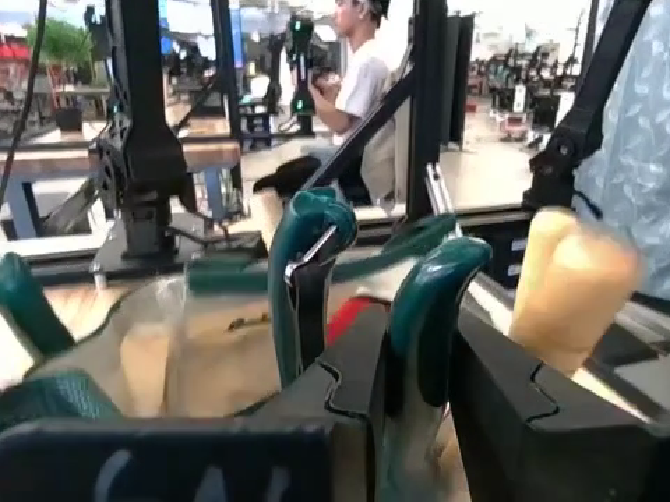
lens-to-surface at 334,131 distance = 1839 mm.
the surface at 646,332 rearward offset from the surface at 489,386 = 1771 mm.
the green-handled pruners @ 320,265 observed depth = 104 mm.
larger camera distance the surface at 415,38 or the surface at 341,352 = The surface at 415,38.
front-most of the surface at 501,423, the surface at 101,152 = The surface at 501,423.
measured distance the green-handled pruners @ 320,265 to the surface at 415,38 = 533 mm.
